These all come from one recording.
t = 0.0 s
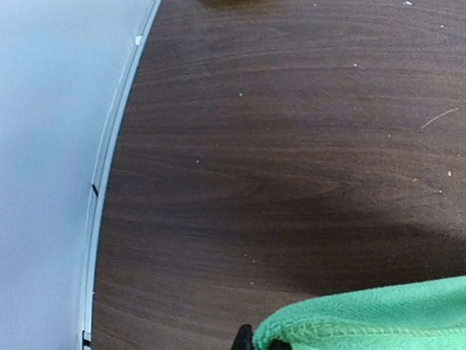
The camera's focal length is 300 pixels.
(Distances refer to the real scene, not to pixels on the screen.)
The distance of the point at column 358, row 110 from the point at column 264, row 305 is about 0.209 m.
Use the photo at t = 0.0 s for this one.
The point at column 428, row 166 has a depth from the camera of 0.244 m.
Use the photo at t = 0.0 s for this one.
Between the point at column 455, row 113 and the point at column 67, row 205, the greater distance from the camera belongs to the point at column 67, row 205.
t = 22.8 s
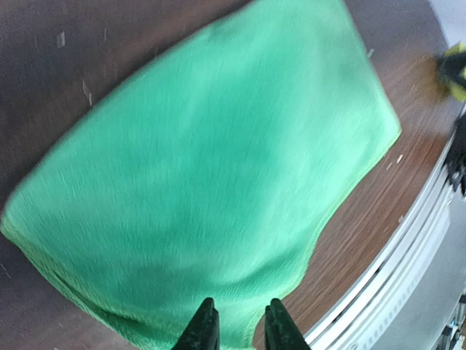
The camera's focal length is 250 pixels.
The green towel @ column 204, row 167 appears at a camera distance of 0.128 m.
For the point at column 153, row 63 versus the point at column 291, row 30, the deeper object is the point at column 291, row 30.
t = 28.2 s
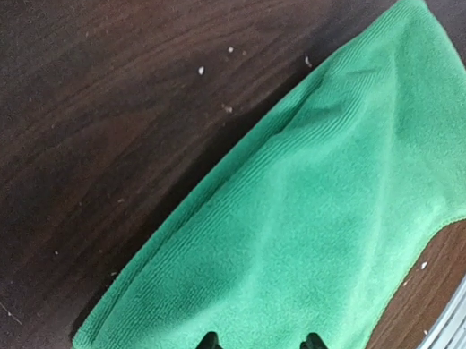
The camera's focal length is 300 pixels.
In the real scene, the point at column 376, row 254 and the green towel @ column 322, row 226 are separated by 0.052 m, point to point.
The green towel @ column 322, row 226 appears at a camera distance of 0.151 m.
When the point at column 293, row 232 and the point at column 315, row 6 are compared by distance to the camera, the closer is the point at column 293, row 232.
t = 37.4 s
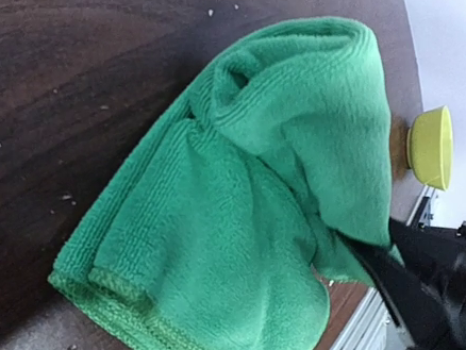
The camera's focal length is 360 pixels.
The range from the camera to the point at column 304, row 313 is 0.168 m.
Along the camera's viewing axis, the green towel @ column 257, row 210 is 0.154 m out.
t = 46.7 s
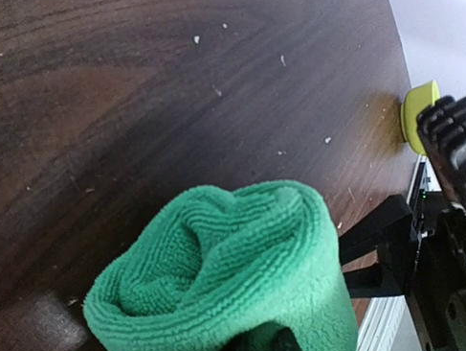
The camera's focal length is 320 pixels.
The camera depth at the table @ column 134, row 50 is 0.108 m.
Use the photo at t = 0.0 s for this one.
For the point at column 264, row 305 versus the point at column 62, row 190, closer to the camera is the point at column 264, row 305.
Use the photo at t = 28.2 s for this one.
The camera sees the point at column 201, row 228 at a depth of 0.134 m.
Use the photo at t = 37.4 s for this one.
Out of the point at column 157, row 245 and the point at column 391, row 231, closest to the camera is the point at column 157, row 245.
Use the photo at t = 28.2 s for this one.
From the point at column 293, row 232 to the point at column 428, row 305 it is 0.168 m.
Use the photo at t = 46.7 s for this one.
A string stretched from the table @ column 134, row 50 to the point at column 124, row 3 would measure 0.019 m.
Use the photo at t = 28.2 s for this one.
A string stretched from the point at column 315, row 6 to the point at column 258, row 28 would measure 0.051 m.
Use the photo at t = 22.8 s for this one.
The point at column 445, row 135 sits 0.296 m from the camera.
